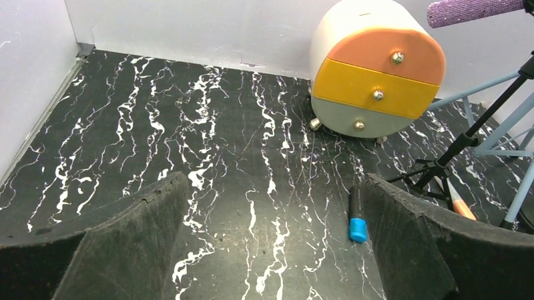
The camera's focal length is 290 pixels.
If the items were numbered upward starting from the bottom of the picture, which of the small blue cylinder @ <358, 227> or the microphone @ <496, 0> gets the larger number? the microphone
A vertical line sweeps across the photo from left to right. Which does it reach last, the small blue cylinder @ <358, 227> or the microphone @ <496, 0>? the microphone
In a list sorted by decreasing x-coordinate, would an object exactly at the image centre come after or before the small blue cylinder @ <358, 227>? after
